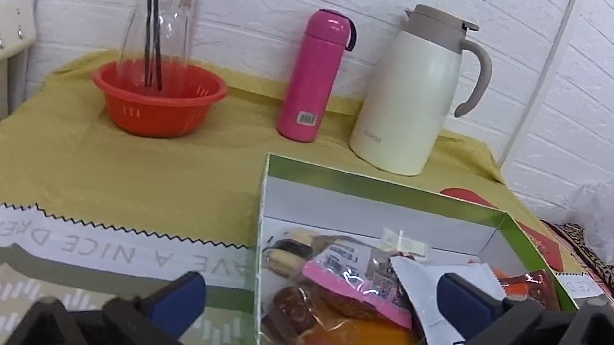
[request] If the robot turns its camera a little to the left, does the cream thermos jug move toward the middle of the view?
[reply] no
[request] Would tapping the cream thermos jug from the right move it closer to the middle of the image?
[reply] yes
